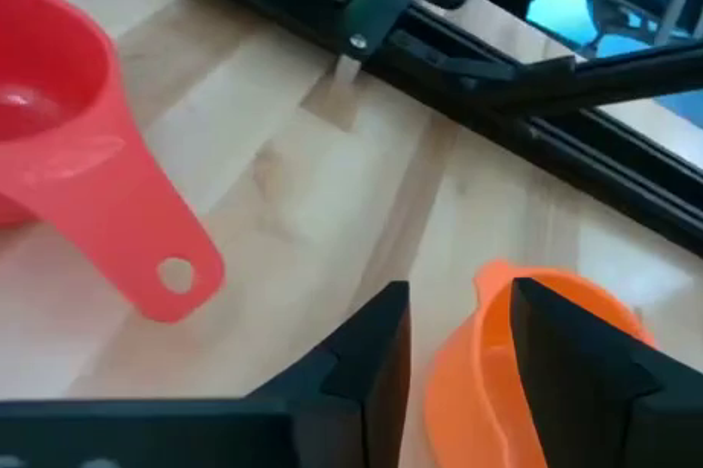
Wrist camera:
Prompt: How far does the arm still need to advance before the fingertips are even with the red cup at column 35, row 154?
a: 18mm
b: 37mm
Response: b

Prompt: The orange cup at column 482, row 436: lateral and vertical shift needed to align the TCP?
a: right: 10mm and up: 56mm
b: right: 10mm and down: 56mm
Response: b

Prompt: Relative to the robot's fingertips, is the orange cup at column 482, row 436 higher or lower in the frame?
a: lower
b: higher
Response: a

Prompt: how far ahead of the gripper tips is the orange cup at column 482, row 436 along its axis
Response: 18mm

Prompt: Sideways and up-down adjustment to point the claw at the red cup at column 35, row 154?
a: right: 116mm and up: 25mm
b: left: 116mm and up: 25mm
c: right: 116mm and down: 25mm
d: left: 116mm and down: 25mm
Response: b

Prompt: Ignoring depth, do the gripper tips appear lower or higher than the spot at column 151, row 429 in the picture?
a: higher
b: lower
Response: a

